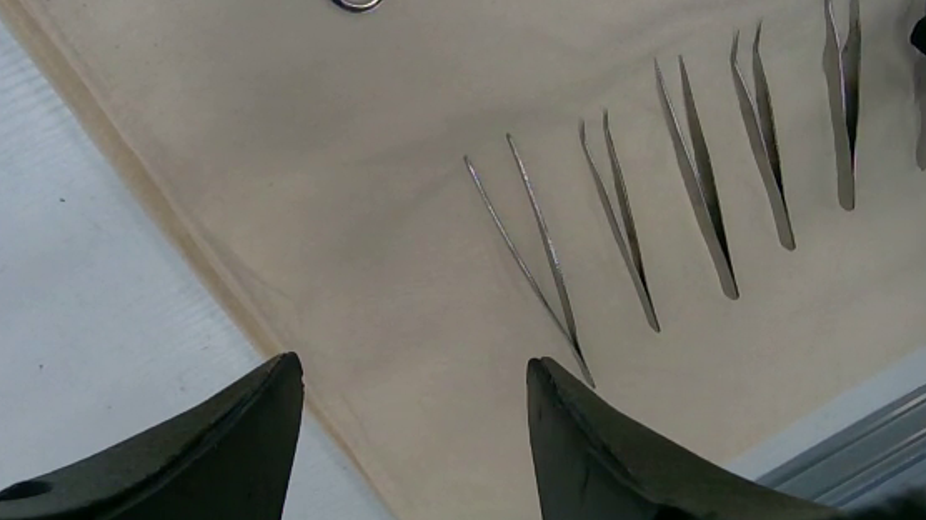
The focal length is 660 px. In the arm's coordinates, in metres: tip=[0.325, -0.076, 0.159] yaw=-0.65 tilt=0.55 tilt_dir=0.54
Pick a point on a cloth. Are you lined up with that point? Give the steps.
Cloth: pixel (292, 132)
Spot straight below the gripper: (355, 213)
Offset right in the image ≈ -0.024 m
Offset up in the image ≈ 0.035 m
Image right, in the arm's axes = (cos(yaw), sin(yaw)) = (cos(-0.65), sin(-0.65)) = (0.796, -0.605)
Image up, in the arm's axes = (-sin(yaw), cos(yaw)) = (0.605, 0.796)
Move = offset right × image right + offset up × image up = -0.024 × (0.796, -0.605) + 0.035 × (0.605, 0.796) = (0.002, 0.042) m
Target = tip + move = (0.325, -0.076) + (0.002, 0.042) = (0.327, -0.034) m
Length of the move = √(0.002² + 0.042²) = 0.042 m
Lined up (within 0.02 m)? 0.042 ≥ 0.02, so no
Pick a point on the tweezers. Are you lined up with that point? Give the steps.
Tweezers: pixel (568, 329)
Spot straight below the gripper: (355, 213)
Offset right in the image ≈ 0.104 m
Offset up in the image ≈ -0.066 m
Image right, in the arm's axes = (cos(yaw), sin(yaw)) = (cos(-0.65), sin(-0.65)) = (0.796, -0.605)
Image up, in the arm's axes = (-sin(yaw), cos(yaw)) = (0.605, 0.796)
Move = offset right × image right + offset up × image up = 0.104 × (0.796, -0.605) + (-0.066) × (0.605, 0.796) = (0.043, -0.115) m
Target = tip + move = (0.325, -0.076) + (0.043, -0.115) = (0.368, -0.191) m
Length of the move = √(0.043² + (-0.115)²) = 0.123 m
Lined up (within 0.02 m)? 0.123 ≥ 0.02, so no
